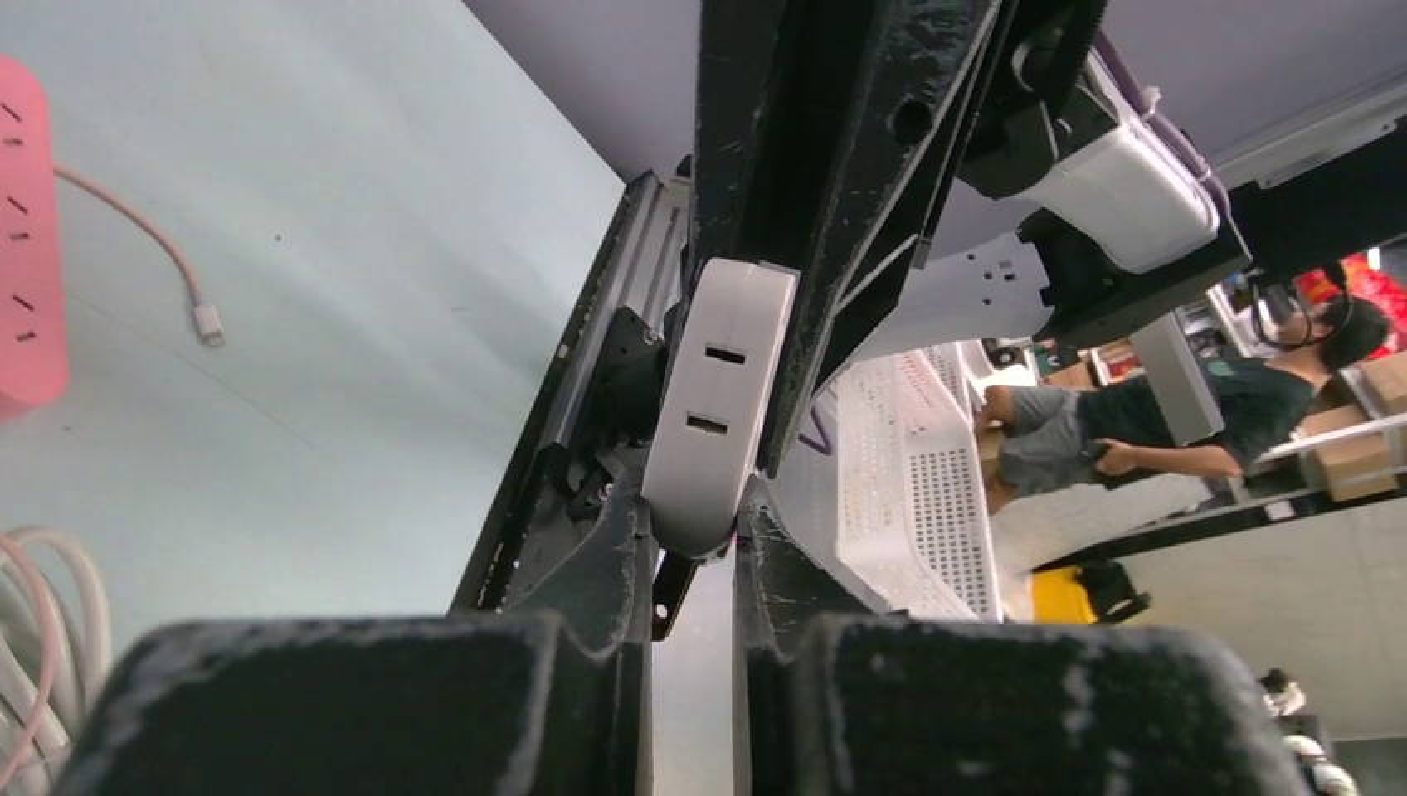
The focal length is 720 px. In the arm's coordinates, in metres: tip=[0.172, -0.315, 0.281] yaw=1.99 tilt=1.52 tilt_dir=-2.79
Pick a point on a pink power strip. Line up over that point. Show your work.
Pink power strip: at (32, 277)
Going straight down, the gripper lands at: (194, 692)
Error right in the image ≈ -0.118 m
Error up in the image ≈ 0.126 m
Image right, in the arm's axes = (cos(yaw), sin(yaw)) = (cos(1.99), sin(1.99)) = (-0.407, 0.913)
Image up, in the arm's axes = (-sin(yaw), cos(yaw)) = (-0.913, -0.407)
Move = error right × image right + error up × image up = -0.118 × (-0.407, 0.913) + 0.126 × (-0.913, -0.407) = (-0.067, -0.159) m
Target = tip + move = (0.172, -0.315) + (-0.067, -0.159) = (0.105, -0.474) m
Distance to move = √((-0.067)² + (-0.159)²) = 0.173 m
Lined up before the move (within 0.02 m)? 0.173 ≥ 0.02, so no
